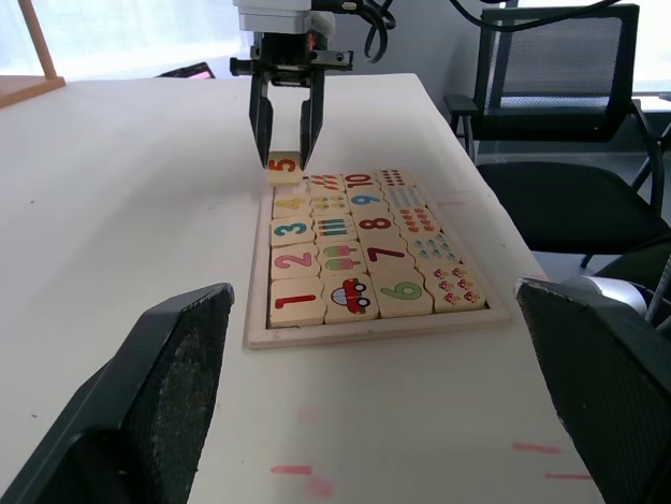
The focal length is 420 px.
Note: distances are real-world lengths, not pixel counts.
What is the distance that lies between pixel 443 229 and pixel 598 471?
22.2 centimetres

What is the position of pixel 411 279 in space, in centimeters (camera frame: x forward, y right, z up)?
(23.3, 4.2, -1.5)

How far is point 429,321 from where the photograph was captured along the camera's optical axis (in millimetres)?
207

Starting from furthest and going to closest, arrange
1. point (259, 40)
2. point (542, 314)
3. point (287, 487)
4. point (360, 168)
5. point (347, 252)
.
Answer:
point (360, 168)
point (259, 40)
point (347, 252)
point (287, 487)
point (542, 314)

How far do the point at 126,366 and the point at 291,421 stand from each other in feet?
0.378

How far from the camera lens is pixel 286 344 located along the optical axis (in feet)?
0.657

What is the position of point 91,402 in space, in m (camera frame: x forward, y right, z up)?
(0.058, -0.034, -0.021)

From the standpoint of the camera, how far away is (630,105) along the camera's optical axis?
107.3cm

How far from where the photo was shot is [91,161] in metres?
0.409

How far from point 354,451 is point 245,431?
43 millimetres

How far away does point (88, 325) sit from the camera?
21.3 centimetres

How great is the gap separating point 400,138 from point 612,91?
0.939 meters

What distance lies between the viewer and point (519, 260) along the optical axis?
258 mm

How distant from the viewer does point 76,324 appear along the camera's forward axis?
8.39 inches

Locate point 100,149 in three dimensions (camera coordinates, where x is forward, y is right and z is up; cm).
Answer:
(43.8, -24.6, 10.7)

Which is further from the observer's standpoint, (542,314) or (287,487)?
(287,487)

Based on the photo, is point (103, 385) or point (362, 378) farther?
point (362, 378)

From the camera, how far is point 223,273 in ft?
0.815

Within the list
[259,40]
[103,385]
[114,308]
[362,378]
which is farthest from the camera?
[259,40]

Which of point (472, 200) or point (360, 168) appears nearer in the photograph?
point (472, 200)

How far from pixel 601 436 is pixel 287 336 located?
148 millimetres

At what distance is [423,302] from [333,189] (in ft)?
0.480

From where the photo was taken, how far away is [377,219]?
0.292 meters
